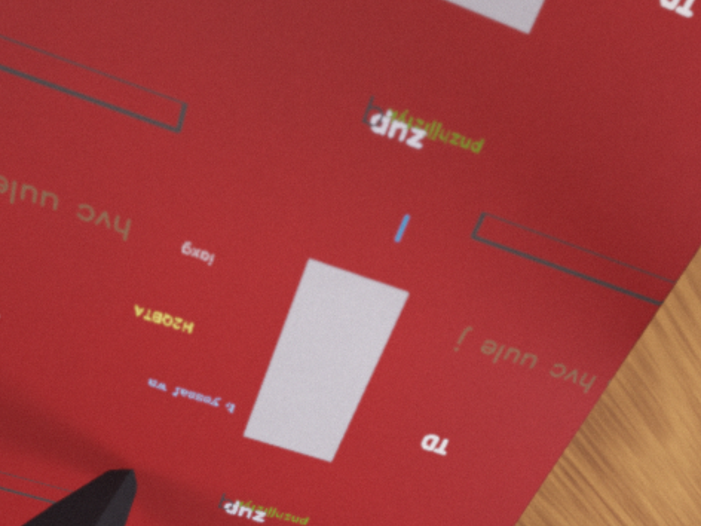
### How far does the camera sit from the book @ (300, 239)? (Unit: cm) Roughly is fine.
About 9 cm

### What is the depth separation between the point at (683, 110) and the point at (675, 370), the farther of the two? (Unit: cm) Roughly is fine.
About 4 cm

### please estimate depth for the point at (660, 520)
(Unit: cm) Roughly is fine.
About 14 cm

